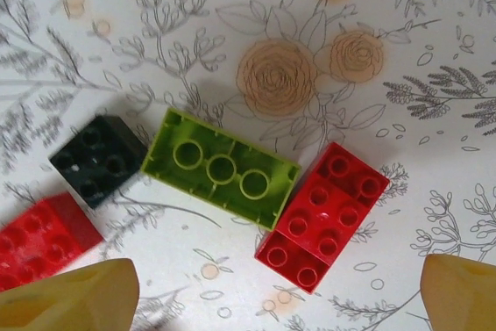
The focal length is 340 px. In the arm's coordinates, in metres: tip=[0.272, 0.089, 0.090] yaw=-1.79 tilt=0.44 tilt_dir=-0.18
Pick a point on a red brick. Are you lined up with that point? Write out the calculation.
Red brick: at (323, 215)
Where the gripper would land: (280, 224)
Offset right in the image: about 0.020 m
Offset up in the image: about 0.002 m
Image right, in the arm's axes = (cos(yaw), sin(yaw)) = (cos(-1.79), sin(-1.79)) = (-0.217, -0.976)
Image up, in the arm's axes = (-sin(yaw), cos(yaw)) = (0.976, -0.217)
Move = offset right * image right + offset up * image up = 0.020 * (-0.217, -0.976) + 0.002 * (0.976, -0.217) = (-0.002, -0.020) m
Target = tip + move = (0.272, 0.089) + (-0.002, -0.020) = (0.270, 0.069) m
Distance to move = sqrt((-0.002)^2 + (-0.020)^2) = 0.02010 m
Lined up (within 0.02 m)? 0.02010 >= 0.02, so no
